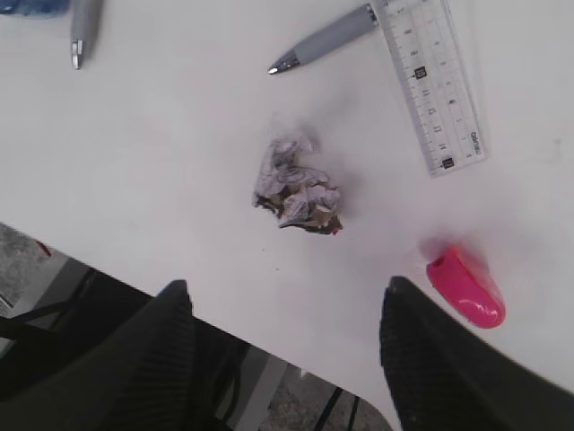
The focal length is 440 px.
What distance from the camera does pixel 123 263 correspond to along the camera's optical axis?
0.28 metres

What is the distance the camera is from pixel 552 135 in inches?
8.60

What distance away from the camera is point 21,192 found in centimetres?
27.4

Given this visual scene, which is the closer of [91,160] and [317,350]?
[91,160]

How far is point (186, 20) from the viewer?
22.5 centimetres

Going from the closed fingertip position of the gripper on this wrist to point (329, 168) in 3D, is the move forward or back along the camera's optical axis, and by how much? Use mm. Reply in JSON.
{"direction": "forward", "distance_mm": 119}

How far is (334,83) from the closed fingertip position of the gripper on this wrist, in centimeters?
13.6

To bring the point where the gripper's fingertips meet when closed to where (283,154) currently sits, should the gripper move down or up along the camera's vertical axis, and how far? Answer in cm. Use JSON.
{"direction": "up", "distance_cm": 4.6}

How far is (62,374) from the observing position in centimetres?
7.7

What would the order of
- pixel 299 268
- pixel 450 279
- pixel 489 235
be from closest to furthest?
pixel 450 279 → pixel 489 235 → pixel 299 268

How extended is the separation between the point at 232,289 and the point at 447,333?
202 mm

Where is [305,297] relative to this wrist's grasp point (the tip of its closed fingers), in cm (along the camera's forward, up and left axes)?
(14.9, -3.5, -1.1)

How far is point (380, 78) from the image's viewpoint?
221 millimetres

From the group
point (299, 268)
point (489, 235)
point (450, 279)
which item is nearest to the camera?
point (450, 279)

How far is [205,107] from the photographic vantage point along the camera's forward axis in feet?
0.78

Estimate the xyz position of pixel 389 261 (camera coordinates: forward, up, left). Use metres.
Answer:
(0.253, -0.036, -0.058)

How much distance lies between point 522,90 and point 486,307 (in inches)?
4.18

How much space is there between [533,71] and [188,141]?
0.583 feet

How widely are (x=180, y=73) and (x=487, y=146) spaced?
163mm

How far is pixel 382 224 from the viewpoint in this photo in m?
0.25

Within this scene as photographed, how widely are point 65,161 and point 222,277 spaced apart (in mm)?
116

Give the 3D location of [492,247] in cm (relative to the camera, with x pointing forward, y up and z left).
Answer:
(24.2, -2.7, -11.2)

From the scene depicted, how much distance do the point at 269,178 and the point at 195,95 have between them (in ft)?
0.22

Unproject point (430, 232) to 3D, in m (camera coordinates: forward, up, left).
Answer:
(0.244, -0.019, -0.079)

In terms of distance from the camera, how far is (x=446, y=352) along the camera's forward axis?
81 millimetres

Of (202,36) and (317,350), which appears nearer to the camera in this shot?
(202,36)

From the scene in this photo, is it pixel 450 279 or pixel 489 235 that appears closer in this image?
pixel 450 279
